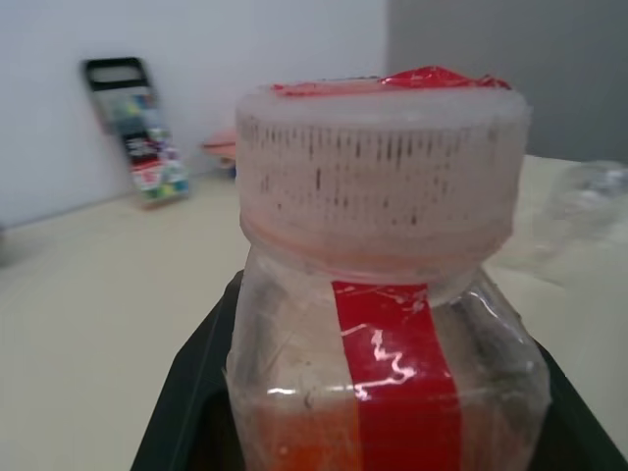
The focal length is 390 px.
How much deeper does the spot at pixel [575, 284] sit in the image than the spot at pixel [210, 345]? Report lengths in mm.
241 mm

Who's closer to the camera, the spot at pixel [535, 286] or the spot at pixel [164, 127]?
the spot at pixel [535, 286]

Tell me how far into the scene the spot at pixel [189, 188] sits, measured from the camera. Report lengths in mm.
575 mm

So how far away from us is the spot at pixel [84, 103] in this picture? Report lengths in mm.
495 mm

